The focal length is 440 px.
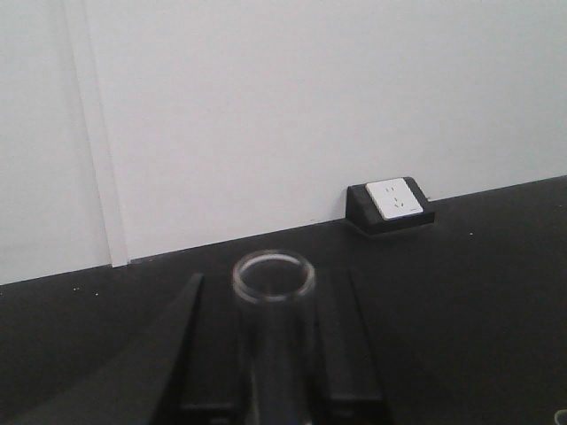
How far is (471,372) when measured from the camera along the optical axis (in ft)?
1.622

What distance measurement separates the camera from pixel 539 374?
1.600 ft

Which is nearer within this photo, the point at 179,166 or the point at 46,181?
the point at 46,181

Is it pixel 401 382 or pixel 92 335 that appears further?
pixel 92 335

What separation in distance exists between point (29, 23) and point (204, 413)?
65.4cm

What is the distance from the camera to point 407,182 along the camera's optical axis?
34.66 inches

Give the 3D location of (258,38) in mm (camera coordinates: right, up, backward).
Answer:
(-26, 250, -702)

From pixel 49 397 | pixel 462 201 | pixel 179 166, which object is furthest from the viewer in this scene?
pixel 462 201

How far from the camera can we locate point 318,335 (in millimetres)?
91

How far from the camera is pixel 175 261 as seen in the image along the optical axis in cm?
73.7

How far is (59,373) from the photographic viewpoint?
0.509 metres

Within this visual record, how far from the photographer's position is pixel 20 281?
2.269 ft

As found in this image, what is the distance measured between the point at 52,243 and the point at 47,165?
12.7 centimetres

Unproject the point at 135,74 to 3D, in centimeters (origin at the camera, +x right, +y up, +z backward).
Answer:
(-20.6, 17.8, -65.4)

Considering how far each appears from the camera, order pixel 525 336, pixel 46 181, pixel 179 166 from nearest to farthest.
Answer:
pixel 525 336
pixel 46 181
pixel 179 166

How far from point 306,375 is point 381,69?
783 mm

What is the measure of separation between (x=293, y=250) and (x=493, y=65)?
1.835ft

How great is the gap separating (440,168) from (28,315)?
0.797 m

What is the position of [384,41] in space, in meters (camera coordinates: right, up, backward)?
(0.196, 0.274, -0.786)

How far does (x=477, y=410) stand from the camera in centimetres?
44.6

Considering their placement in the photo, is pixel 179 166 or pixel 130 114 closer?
pixel 130 114

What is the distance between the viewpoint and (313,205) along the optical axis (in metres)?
0.849

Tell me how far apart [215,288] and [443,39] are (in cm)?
85.5
